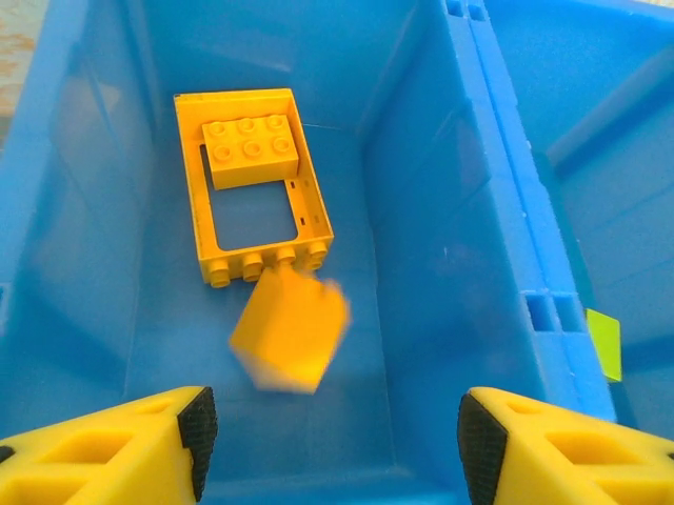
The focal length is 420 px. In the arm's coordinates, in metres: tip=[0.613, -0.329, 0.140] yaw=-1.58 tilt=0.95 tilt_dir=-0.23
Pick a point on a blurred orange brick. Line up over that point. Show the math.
Blurred orange brick: pixel (290, 329)
Spot straight below the gripper: (270, 433)
Error right in the image ≈ 0.000 m
Error up in the image ≈ 0.037 m
Image right, in the arm's axes = (cos(yaw), sin(yaw)) = (cos(-1.58), sin(-1.58)) = (-0.009, -1.000)
Image up, in the arm's axes = (-sin(yaw), cos(yaw)) = (1.000, -0.009)
Move = error right × image right + error up × image up = 0.000 × (-0.009, -1.000) + 0.037 × (1.000, -0.009) = (0.037, 0.000) m
Goal = tip + move = (0.613, -0.329) + (0.037, 0.000) = (0.650, -0.329) m
Length of the move = √(0.037² + 0.000²) = 0.037 m
Already lined up (within 0.02 m)? 0.037 ≥ 0.02, so no
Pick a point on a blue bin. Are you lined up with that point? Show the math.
Blue bin: pixel (495, 189)
Spot straight below the gripper: (270, 433)
Error right in the image ≈ 0.055 m
Error up in the image ≈ 0.070 m
Image right, in the arm's axes = (cos(yaw), sin(yaw)) = (cos(-1.58), sin(-1.58)) = (-0.009, -1.000)
Image up, in the arm's axes = (-sin(yaw), cos(yaw)) = (1.000, -0.009)
Move = error right × image right + error up × image up = 0.055 × (-0.009, -1.000) + 0.070 × (1.000, -0.009) = (0.070, -0.056) m
Goal = tip + move = (0.613, -0.329) + (0.070, -0.056) = (0.683, -0.385) m
Length of the move = √(0.070² + (-0.056)²) = 0.090 m
Lined up (within 0.02 m)? 0.090 ≥ 0.02, so no
